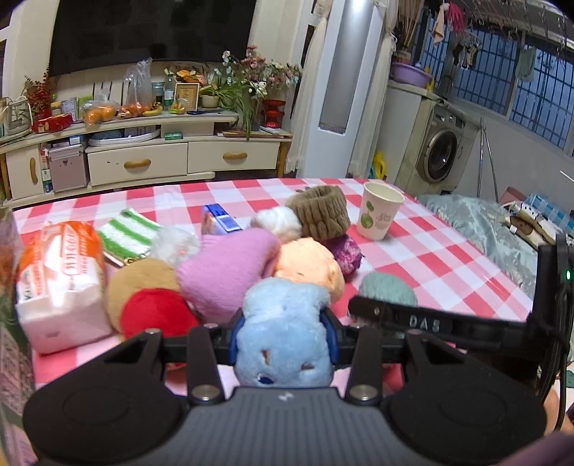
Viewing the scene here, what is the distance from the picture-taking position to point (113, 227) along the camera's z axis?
293 mm

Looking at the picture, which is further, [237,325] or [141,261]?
[141,261]

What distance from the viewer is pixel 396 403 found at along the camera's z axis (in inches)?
2.11

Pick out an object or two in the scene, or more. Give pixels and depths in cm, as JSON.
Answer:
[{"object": "light blue plush toy", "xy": [283, 333], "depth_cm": 9.9}]

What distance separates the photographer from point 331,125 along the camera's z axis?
1.40 metres

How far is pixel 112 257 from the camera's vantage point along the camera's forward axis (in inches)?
10.54

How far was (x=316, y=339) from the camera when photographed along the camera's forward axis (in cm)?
10.1

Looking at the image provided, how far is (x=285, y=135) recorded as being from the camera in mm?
1441

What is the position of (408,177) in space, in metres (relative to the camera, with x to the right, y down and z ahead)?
(0.889, -0.533, 1.753)

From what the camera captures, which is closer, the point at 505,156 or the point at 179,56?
the point at 179,56

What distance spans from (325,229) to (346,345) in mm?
205

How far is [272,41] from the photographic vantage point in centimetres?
127.6

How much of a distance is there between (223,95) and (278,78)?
338 mm

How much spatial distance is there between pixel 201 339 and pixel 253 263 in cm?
11.3

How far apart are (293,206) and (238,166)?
47.59 inches

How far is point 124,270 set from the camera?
192mm

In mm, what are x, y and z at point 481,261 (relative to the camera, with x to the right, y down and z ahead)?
(406, 23, 447)

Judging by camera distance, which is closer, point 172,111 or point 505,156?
point 172,111
